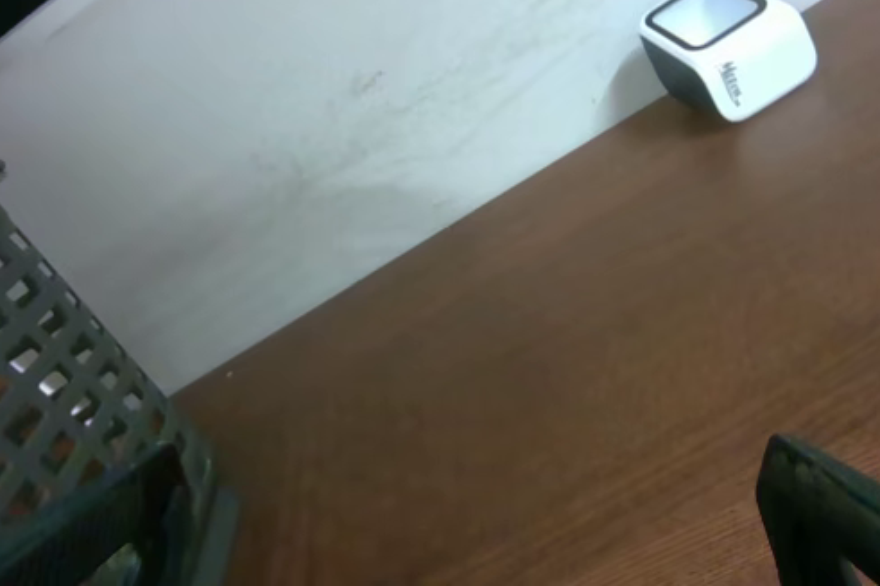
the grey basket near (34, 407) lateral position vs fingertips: left: 9.6 in
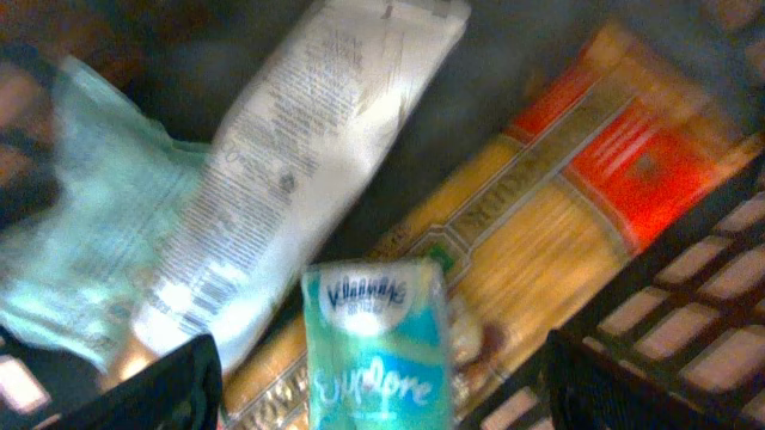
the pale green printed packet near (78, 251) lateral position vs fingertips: left: 5.1 in
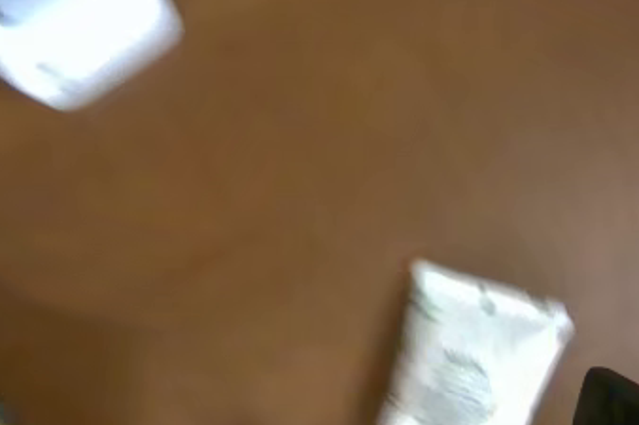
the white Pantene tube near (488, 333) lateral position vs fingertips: right: 4.1 in
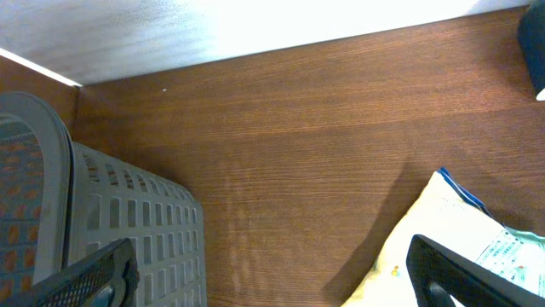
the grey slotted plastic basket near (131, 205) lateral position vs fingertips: left: 5.7 in
